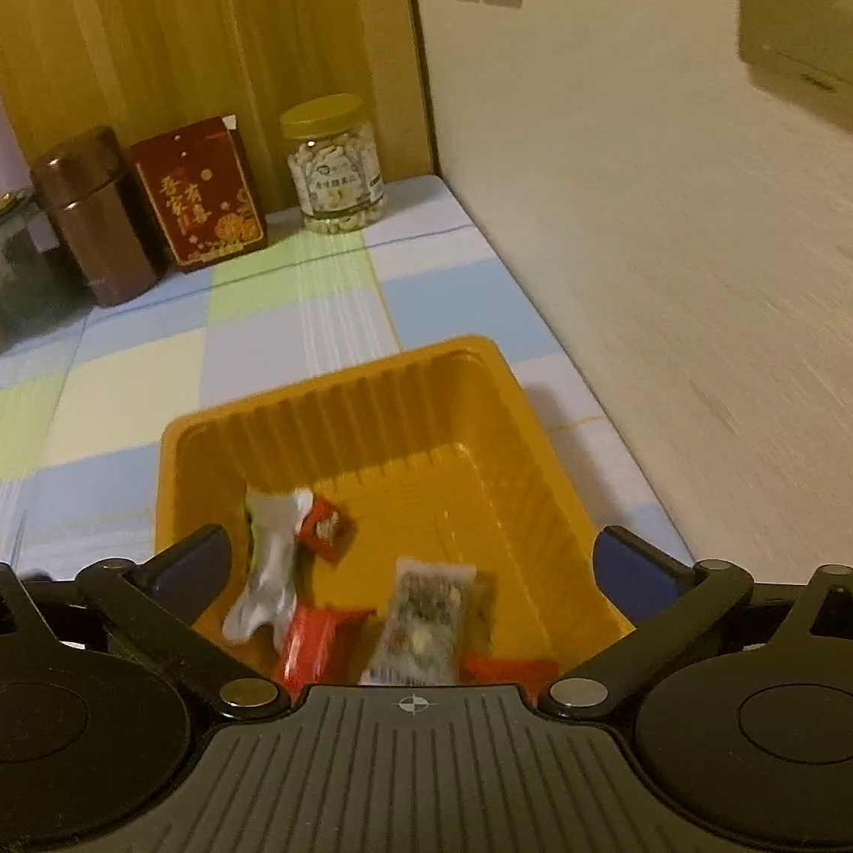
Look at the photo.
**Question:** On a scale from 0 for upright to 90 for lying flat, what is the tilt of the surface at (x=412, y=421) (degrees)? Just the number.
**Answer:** 17

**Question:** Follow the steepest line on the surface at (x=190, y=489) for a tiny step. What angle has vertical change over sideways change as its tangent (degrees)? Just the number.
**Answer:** 74

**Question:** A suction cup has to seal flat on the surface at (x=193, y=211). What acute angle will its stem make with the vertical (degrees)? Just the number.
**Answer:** 89

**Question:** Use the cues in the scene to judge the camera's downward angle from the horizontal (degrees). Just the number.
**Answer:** 48

